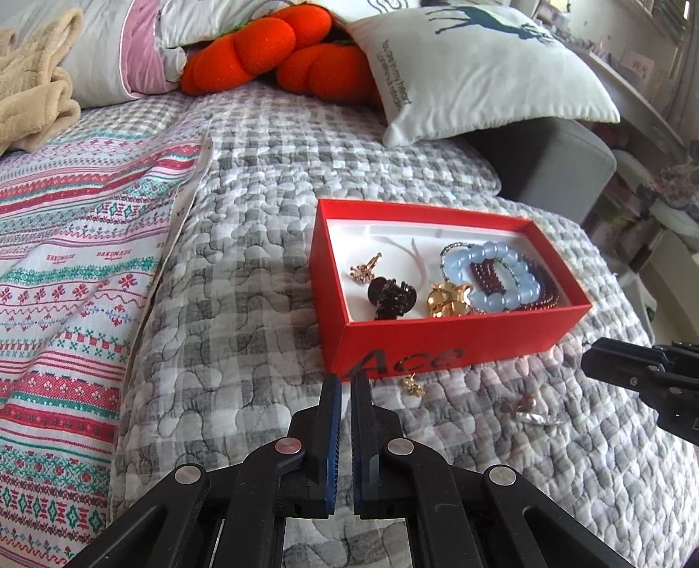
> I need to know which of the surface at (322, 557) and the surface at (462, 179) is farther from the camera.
the surface at (462, 179)
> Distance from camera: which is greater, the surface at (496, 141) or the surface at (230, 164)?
the surface at (496, 141)
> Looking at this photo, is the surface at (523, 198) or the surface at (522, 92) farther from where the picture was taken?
the surface at (523, 198)
